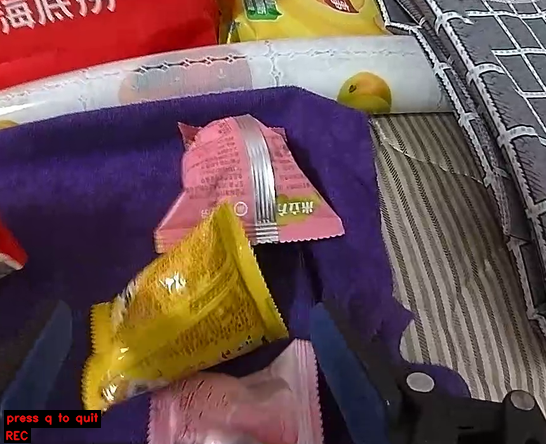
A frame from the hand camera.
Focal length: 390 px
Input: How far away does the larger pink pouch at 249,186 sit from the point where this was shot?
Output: about 16.5 cm
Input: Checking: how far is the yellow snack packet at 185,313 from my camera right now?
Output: about 13.5 cm
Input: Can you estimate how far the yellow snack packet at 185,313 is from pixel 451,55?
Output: about 21.9 cm
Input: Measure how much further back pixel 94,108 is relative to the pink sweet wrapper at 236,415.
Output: about 9.1 cm
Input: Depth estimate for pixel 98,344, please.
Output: about 15.2 cm
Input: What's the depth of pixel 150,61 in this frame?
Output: about 22.6 cm
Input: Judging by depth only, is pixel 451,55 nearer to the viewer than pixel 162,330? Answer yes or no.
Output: no
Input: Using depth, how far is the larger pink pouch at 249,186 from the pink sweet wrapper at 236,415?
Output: about 9.2 cm
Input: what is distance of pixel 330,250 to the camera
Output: about 17.9 cm
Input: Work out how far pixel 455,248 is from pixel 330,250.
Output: about 9.2 cm
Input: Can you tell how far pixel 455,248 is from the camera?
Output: about 21.6 cm
